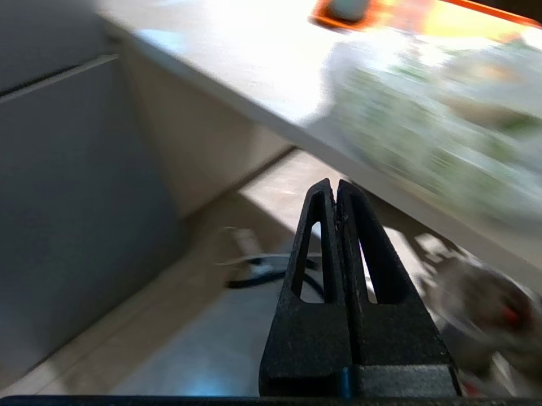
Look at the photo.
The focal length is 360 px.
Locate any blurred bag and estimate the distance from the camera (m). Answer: (449, 129), 0.359 metres
